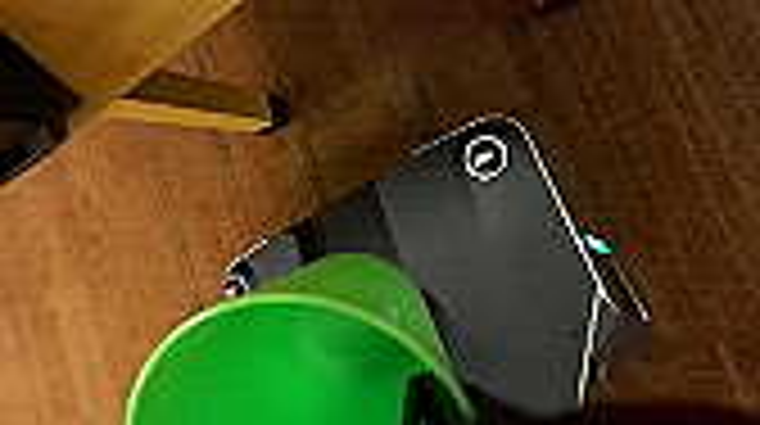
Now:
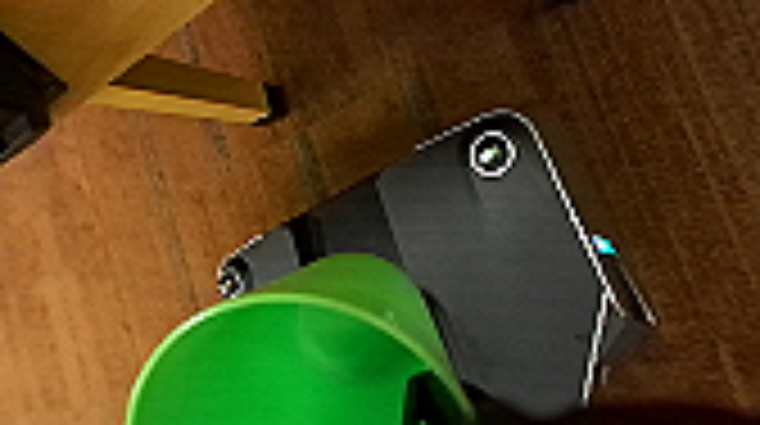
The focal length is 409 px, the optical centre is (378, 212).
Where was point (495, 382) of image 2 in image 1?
[494, 379]
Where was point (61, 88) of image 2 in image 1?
[77, 102]
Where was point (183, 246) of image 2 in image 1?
[189, 254]
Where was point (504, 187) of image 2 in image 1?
[499, 188]
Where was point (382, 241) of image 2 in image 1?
[382, 243]
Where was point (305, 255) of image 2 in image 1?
[308, 258]
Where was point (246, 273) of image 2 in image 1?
[251, 277]
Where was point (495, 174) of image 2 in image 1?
[490, 176]
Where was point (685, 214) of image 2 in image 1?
[680, 214]
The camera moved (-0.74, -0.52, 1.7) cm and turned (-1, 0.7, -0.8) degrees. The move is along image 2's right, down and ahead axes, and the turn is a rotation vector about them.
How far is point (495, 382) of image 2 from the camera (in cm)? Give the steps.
Same point in image 1: (494, 379)
Lens distortion: small
Without the rotation = (494, 379) rotated by (1, -0.7, 0.8) degrees = (486, 372)
Shift in y = 372 − 382 = -10 px
Pixels from centre = 372 − 212 = 160 px
Depth = (focal length × move down − pixels from centre × move ahead) ÷ shift = (409 × (-0.52) − 160 × 1.7) ÷ (-10) = (-212.68 − 272) ÷ (-10) = -484.68 ÷ (-10) = 48.5 cm
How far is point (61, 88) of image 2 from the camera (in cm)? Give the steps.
Same point in image 1: (77, 102)
Lens distortion: small
Without the rotation = (77, 102) rotated by (1, -0.7, 0.8) degrees = (69, 89)
Shift in x = 69 − 61 = 8 px, too small to triangulate
Estimated depth ≈ 25.0 cm
